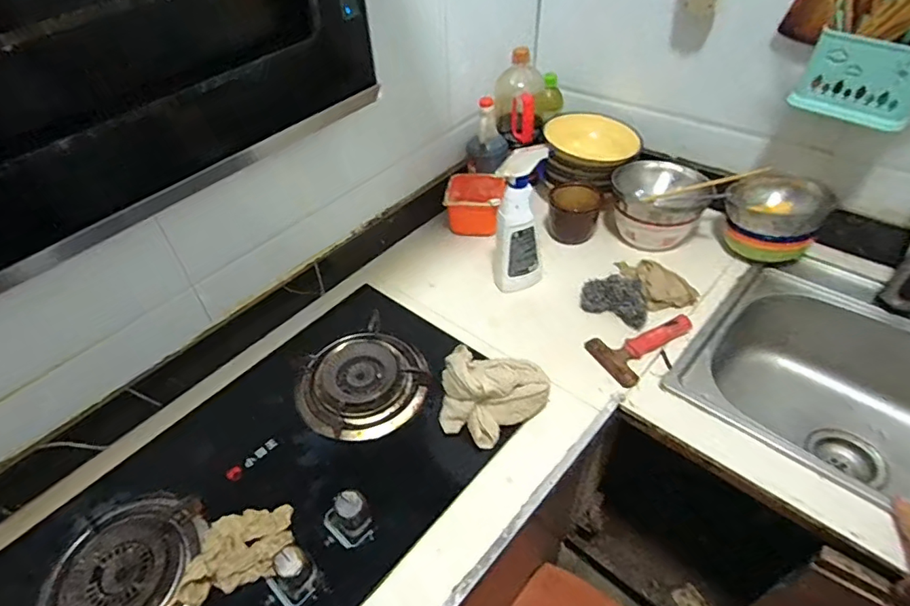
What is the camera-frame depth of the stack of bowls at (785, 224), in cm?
91.7
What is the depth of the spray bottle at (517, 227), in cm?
87.5
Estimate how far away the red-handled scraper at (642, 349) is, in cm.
81.2
